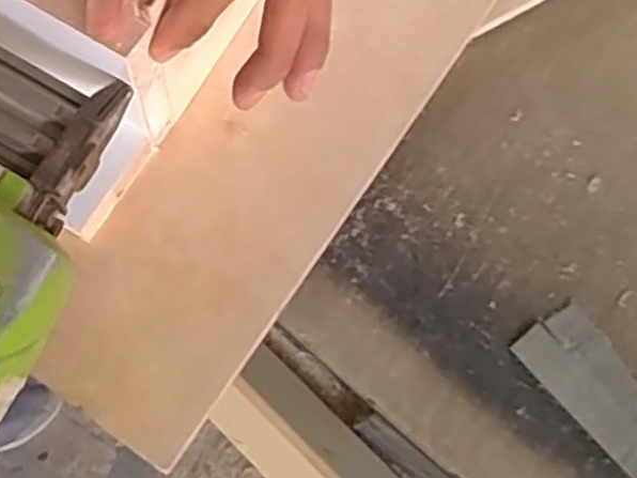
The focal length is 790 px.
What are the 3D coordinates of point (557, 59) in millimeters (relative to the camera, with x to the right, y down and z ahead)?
(131, -99, 439)

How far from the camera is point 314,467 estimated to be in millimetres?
1035

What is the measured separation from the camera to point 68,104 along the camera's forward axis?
29.9 cm

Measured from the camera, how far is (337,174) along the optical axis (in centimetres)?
37.5

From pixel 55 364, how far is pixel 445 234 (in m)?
0.20

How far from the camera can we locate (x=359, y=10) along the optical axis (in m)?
0.40

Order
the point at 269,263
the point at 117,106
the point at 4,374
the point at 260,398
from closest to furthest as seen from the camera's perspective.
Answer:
the point at 4,374 < the point at 117,106 < the point at 269,263 < the point at 260,398

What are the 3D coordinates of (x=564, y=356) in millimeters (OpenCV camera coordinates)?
(115, 55, 381)

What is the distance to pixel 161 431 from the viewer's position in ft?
1.08

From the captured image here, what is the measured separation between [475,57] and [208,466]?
2.719 ft

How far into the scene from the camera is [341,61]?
1.285ft

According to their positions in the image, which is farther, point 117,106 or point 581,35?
point 581,35

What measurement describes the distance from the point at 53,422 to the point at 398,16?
35.67 inches

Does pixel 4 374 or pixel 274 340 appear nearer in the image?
pixel 4 374

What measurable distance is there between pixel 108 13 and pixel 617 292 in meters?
0.27

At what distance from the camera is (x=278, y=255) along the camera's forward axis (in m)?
0.36

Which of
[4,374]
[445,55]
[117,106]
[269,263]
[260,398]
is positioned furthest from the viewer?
[260,398]

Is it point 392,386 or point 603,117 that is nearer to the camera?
point 392,386

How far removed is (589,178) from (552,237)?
4.0cm

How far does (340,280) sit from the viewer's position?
1.254 feet

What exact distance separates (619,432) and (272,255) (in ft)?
0.58

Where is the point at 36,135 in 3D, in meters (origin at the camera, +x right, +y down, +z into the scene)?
(-0.107, -0.039, 0.292)

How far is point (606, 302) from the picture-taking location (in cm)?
39.2
